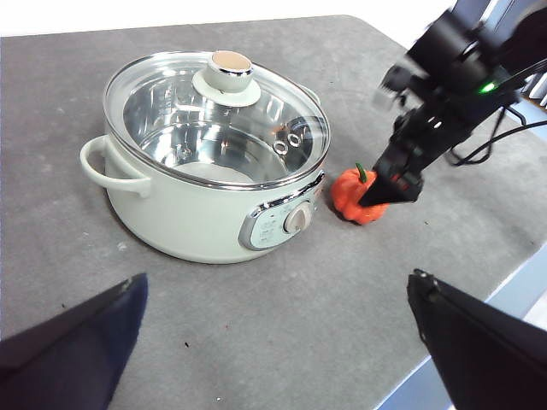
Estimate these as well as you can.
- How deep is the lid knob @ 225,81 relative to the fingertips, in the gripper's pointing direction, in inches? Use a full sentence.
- Ignoring sideways offset, the lid knob @ 225,81 is ahead of the fingertips along the gripper's axis by 10.8 in.
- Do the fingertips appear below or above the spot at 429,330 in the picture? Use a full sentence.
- The fingertips appear above the spot at 429,330 in the picture.
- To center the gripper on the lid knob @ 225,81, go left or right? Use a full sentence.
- The lid knob @ 225,81 is positioned to the gripper's left.
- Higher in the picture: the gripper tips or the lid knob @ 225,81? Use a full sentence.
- In the picture, the lid knob @ 225,81 appears higher than the gripper tips.
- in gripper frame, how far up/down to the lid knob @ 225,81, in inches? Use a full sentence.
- In the gripper's own frame, the vertical correction needed to align with the lid knob @ 225,81 is 2.1 in up.
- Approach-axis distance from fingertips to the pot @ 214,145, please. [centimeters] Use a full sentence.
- Depth-wise, along the approach, the pot @ 214,145 lies in front of the fingers by 41.6 cm.
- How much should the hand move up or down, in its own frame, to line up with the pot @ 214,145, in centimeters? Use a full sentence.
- The TCP, moving up or down in the gripper's own frame to center on the pot @ 214,145, needs to go 3.8 cm down.
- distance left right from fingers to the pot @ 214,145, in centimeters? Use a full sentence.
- With respect to the gripper tips, the lateral displacement of the pot @ 214,145 is 9.1 cm to the left.
